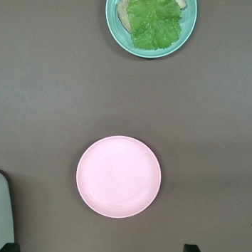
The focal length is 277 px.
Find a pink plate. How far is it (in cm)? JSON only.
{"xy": [118, 177], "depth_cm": 67.1}
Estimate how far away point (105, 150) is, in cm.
66.0
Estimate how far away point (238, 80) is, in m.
0.642
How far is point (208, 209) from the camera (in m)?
0.690
